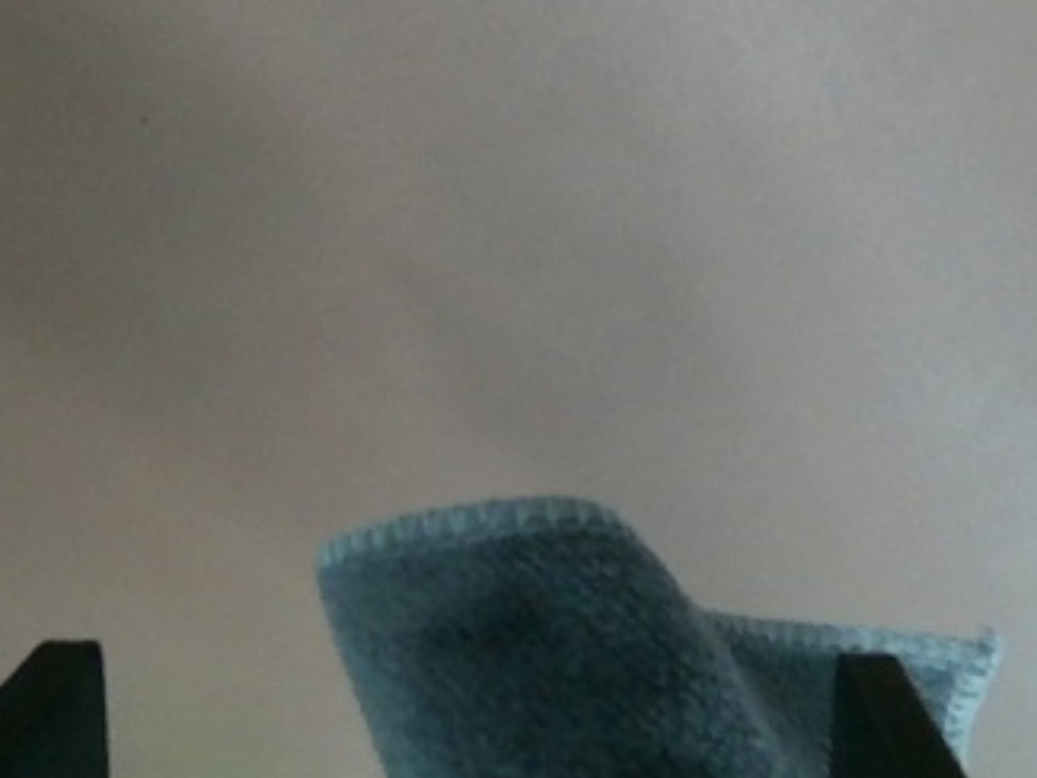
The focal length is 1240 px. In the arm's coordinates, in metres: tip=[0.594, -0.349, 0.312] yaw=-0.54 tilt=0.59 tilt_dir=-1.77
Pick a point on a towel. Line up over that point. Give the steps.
Towel: at (585, 750)
Going straight down, the gripper lands at: (428, 508)
Error right in the picture ≈ 0.015 m
Error up in the picture ≈ -0.013 m
Picture right, in the arm's axes = (cos(yaw), sin(yaw)) = (cos(-0.54), sin(-0.54)) = (0.858, -0.514)
Picture up, in the arm's axes = (-sin(yaw), cos(yaw)) = (0.514, 0.858)
Move = error right × picture right + error up × picture up = 0.015 × (0.858, -0.514) + (-0.013) × (0.514, 0.858) = (0.006, -0.019) m
New position = tip + move = (0.594, -0.349) + (0.006, -0.019) = (0.600, -0.368) m
Length of the move = √(0.006² + (-0.019)²) = 0.01992 m
Lined up to begin with (within 0.02 m)? 0.01992 < 0.02, so yes
